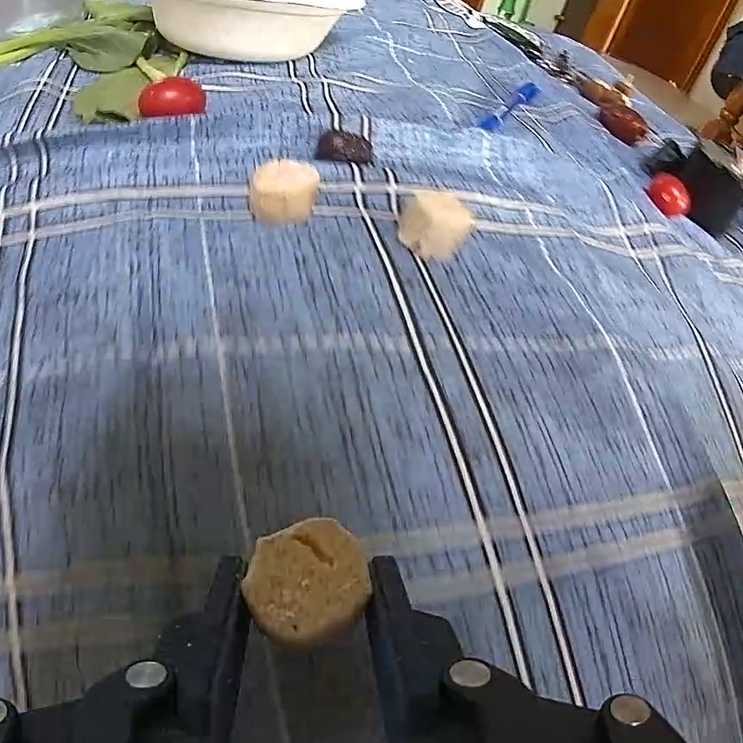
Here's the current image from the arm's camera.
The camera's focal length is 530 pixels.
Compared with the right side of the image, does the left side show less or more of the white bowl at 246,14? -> more
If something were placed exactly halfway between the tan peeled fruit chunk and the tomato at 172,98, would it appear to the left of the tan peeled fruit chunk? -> yes
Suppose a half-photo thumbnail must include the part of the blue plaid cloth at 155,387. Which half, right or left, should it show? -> left
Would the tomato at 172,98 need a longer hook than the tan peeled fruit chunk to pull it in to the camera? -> yes
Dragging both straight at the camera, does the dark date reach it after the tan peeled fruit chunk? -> yes
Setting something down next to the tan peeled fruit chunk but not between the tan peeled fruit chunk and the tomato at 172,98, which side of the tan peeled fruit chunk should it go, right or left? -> right
